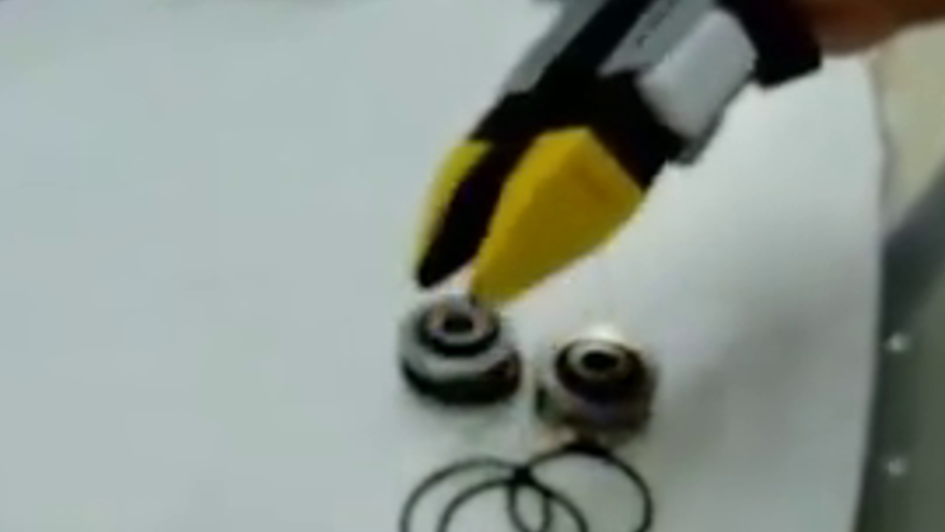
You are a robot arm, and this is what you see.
1. Guess how far the small metal wheel at (456, 351) is from the lens. [millimeters] Number only.
249
2. Can the hand, opened 60 mm, get around the small metal wheel at (456, 351)?
yep
